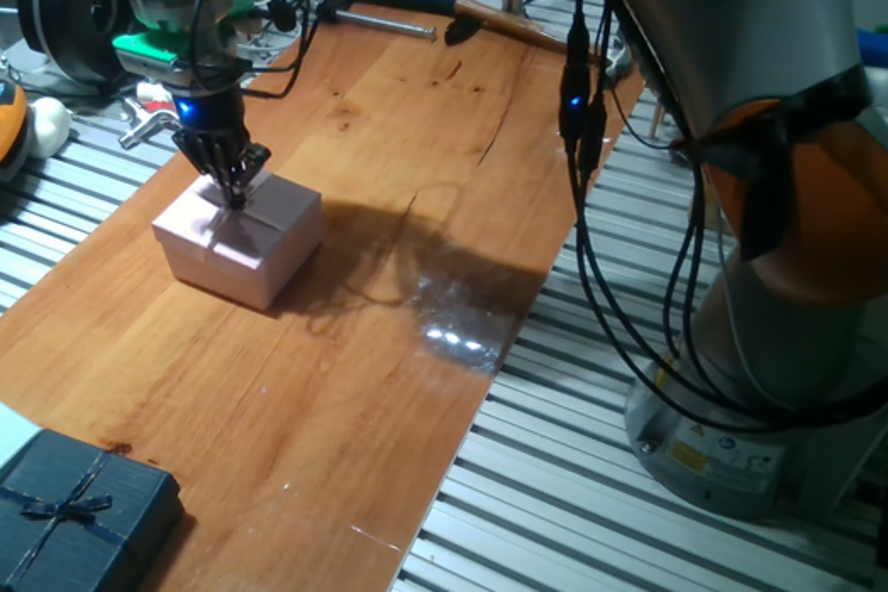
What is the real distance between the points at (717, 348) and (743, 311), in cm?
3.8
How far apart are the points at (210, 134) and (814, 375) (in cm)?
65.9
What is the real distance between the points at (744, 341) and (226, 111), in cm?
56.9
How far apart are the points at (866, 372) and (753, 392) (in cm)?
9.9
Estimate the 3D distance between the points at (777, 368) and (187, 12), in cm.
62.7
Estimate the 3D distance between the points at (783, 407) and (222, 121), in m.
0.62
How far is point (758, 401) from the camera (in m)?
0.67
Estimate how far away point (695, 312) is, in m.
0.71
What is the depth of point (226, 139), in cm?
88.3
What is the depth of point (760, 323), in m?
0.67
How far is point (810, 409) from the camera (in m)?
0.67
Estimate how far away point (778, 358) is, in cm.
65.5
